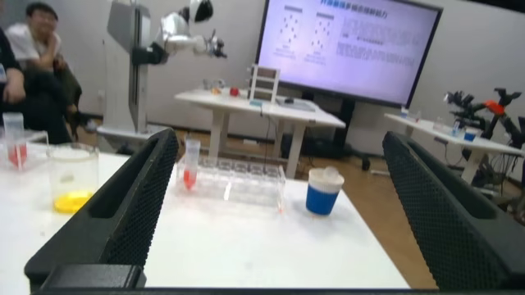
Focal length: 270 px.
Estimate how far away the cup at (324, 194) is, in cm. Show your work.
Real size: about 11.0 cm
Edge pixels: (322, 215), (327, 167)
Apparent size = sqrt((327 - 322)^2 + (215 - 167)^2) = 48 px
Depth = focal length * real size / apparent size = 270 * 11.0 / 48 = 61.9 cm
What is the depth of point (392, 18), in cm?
287.0
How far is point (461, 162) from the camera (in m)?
3.849
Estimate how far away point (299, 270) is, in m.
0.432
